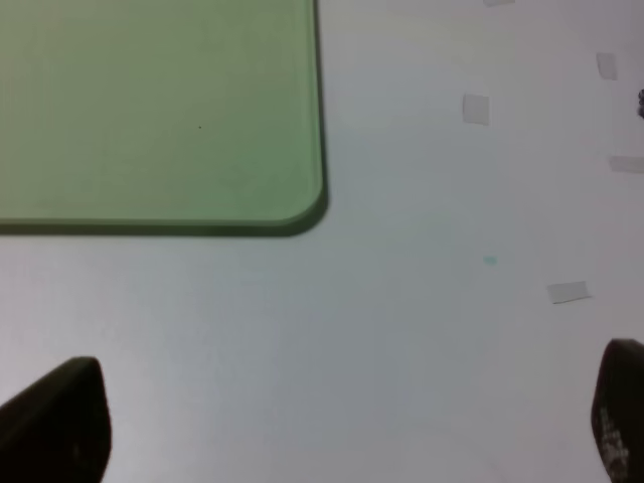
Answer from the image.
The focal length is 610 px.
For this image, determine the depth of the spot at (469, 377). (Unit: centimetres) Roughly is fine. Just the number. 37
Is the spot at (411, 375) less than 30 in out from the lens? yep
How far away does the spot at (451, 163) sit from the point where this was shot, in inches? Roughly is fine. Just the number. 18
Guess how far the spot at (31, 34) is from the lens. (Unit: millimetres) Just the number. 473
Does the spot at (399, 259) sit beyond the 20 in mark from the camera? nope
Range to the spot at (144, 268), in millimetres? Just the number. 384
